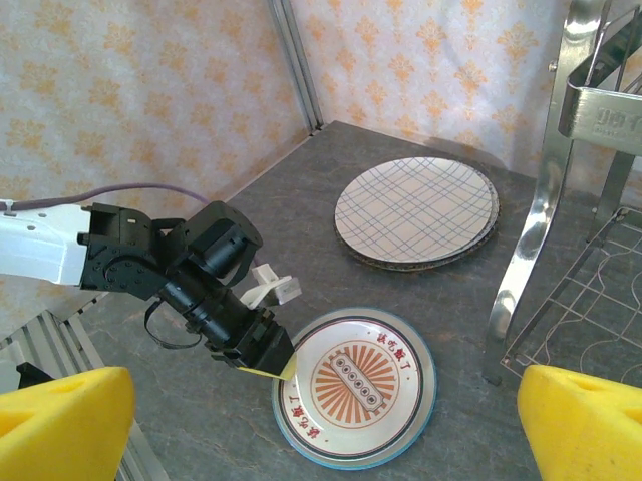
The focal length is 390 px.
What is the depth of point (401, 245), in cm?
60.7
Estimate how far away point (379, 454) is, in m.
0.411
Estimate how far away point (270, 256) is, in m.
0.696
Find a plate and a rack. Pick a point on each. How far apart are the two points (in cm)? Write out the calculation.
Plate: at (415, 212), depth ≈ 64.8 cm
Rack: at (585, 330), depth ≈ 44.1 cm
Difference in the image plane ≈ 20.6 cm
Depth difference = 64.8 - 44.1 = 20.7 cm
Straight-line distance = √(difference in the image plane² + depth difference²) = √(20.6² + 20.7²) = 29.2 cm
